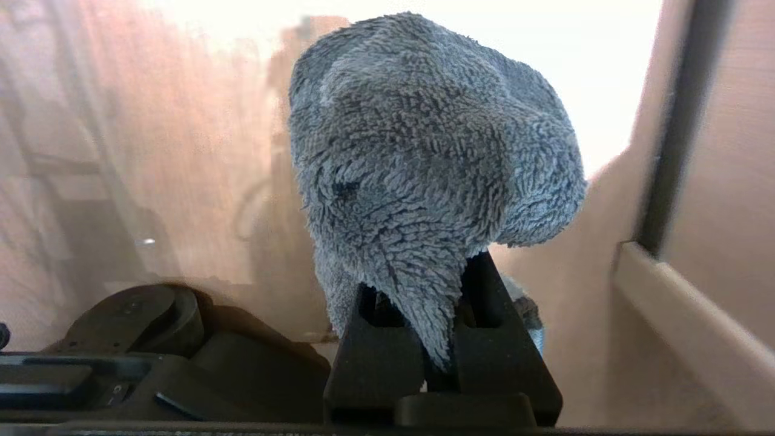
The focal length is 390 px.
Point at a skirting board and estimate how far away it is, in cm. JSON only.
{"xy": [725, 355], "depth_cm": 34.7}
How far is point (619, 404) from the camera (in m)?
0.584
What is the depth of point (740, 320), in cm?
34.4
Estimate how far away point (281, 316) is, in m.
0.540
